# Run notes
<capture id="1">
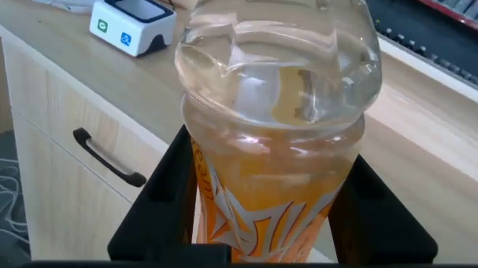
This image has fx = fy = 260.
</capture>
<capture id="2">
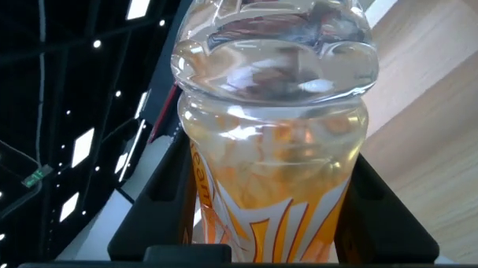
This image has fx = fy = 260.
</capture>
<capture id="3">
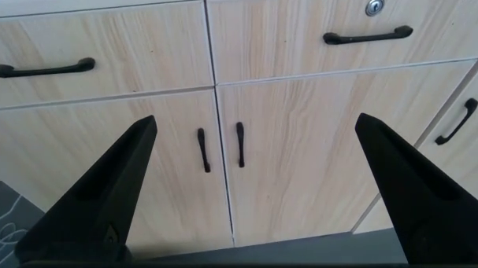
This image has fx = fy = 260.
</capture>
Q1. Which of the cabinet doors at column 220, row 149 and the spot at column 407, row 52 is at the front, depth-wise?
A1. the spot at column 407, row 52

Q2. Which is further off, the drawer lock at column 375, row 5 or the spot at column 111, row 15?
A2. the drawer lock at column 375, row 5

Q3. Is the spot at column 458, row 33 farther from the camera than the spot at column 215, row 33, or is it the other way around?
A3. the spot at column 458, row 33

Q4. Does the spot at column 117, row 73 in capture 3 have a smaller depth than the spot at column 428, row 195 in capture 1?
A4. yes

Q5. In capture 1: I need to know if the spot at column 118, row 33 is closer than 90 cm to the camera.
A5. yes

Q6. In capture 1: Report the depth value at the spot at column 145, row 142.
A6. 32.6 cm

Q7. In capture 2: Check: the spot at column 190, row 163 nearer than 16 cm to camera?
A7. yes

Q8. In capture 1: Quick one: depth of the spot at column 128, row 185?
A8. 39.3 cm

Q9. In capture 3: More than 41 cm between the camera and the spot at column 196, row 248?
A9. yes

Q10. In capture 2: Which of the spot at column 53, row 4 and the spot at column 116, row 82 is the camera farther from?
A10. the spot at column 116, row 82

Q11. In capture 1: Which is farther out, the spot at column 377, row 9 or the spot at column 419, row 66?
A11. the spot at column 377, row 9

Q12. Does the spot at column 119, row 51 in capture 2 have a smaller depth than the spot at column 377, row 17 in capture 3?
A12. no

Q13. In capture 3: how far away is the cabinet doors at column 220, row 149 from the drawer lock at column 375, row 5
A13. 39.3 cm

